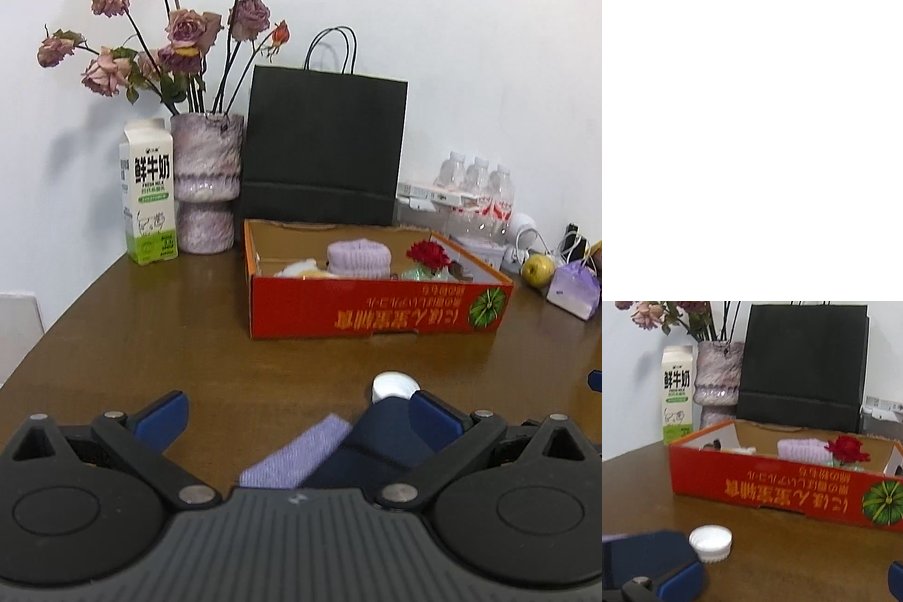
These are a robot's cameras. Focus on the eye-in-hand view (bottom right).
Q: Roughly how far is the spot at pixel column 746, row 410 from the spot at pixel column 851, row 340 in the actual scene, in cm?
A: Estimated: 25.7 cm.
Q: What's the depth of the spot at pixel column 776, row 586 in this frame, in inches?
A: Roughly 8.5 in from the viewpoint.
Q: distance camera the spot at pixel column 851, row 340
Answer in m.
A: 0.475 m, roughly.
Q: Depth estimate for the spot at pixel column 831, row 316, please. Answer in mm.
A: Its depth is about 487 mm.
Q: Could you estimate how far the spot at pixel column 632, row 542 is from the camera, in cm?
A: Maybe 19.7 cm.
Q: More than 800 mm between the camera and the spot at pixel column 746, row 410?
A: no
